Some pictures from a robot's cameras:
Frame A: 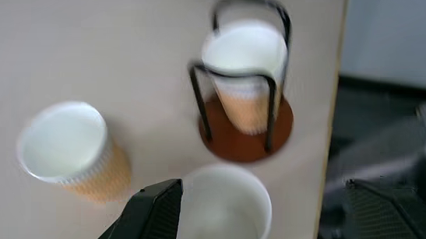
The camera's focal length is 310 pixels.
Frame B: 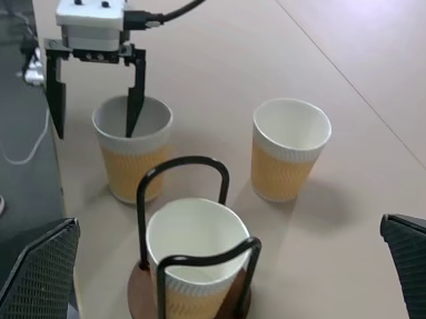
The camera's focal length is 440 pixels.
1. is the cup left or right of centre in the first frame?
left
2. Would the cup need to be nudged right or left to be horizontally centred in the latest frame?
left
